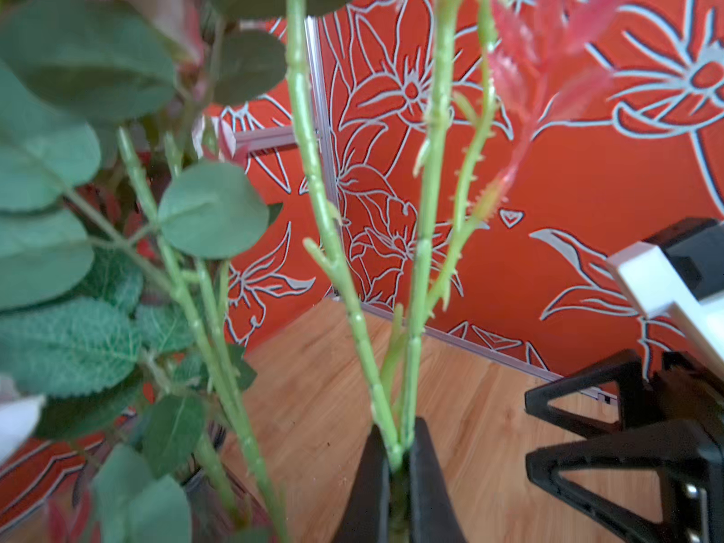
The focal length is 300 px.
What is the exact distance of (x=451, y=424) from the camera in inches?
18.93

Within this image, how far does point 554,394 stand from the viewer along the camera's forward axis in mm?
205

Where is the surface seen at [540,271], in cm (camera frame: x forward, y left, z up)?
(52.7, -33.2, 0.1)

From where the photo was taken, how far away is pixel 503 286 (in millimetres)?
585

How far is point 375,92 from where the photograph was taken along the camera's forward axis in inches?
23.22

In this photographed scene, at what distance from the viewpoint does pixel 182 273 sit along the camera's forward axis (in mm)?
118

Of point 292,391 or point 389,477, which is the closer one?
point 389,477

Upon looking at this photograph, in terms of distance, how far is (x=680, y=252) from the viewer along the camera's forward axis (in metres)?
0.13

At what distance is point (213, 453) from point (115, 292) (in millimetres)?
71

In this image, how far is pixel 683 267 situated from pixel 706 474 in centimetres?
8.2

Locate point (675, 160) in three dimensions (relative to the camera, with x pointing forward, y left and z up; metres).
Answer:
(0.354, -0.418, 0.138)

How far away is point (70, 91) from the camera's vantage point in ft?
0.30

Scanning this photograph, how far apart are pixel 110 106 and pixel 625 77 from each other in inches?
20.79

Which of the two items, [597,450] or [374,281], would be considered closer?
[597,450]

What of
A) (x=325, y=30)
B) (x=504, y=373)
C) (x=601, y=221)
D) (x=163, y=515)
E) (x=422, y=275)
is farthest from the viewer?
(x=325, y=30)

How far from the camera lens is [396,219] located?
26.98 inches

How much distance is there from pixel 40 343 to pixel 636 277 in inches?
9.47

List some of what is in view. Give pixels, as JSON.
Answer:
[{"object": "green flower stems", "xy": [330, 225]}]
